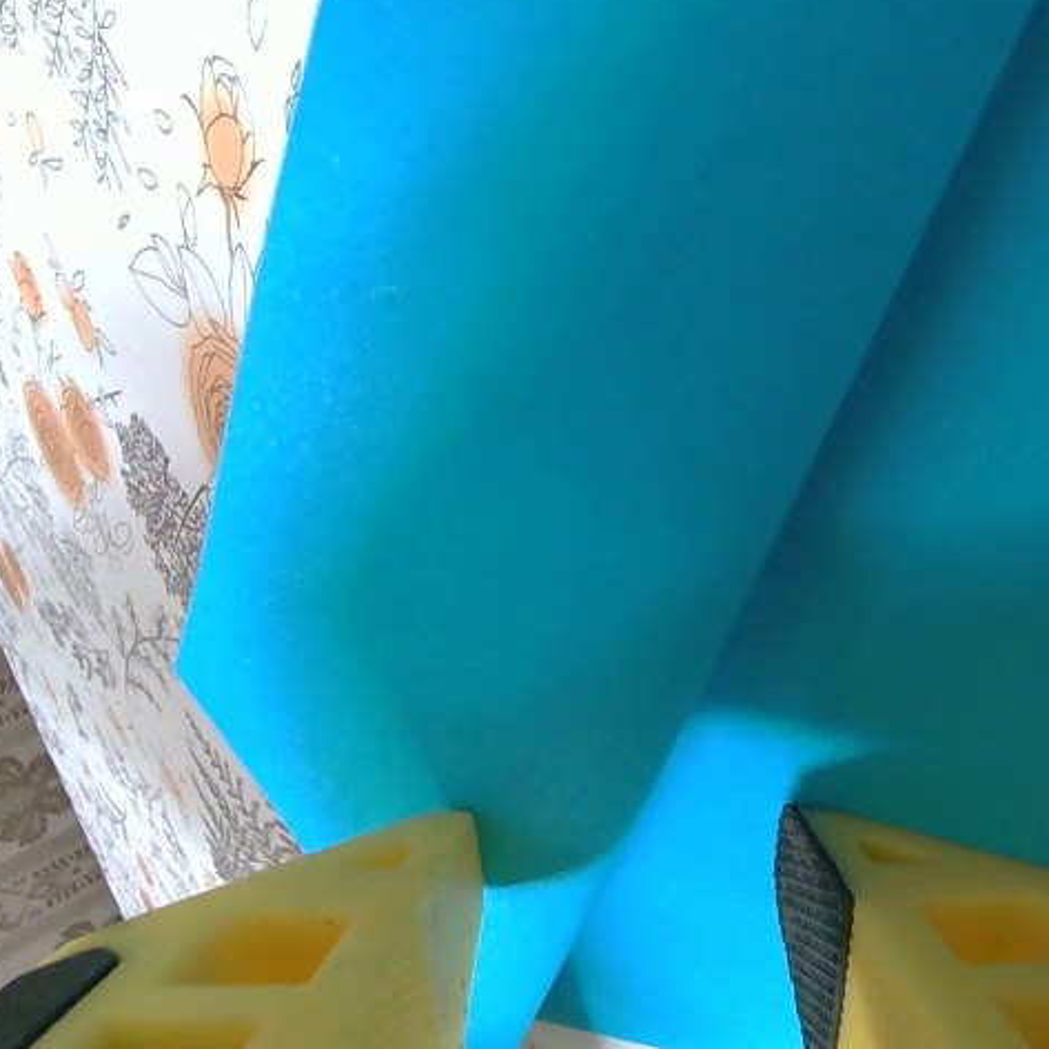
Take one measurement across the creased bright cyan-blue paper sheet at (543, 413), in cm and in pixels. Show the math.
Actual size ≈ 4.9 cm
Endpoints: (260, 276), (777, 526)
Size in pixels = √((777 − 260)² + (526 − 276)²) = 574 px
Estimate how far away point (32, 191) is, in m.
0.198
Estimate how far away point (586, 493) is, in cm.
7.2
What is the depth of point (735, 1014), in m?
0.109
